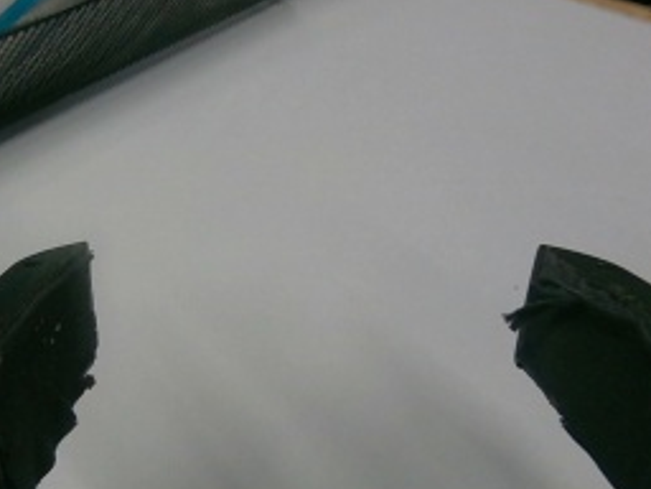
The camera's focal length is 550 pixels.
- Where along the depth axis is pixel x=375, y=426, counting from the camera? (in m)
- 0.198 m.
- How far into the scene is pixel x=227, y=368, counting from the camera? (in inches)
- 8.2 in.
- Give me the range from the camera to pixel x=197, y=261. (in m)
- 0.245 m.
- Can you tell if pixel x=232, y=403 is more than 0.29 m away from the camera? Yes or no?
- No.
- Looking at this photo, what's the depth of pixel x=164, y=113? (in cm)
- 32.0 cm.
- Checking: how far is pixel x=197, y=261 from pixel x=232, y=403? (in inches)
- 2.8 in.
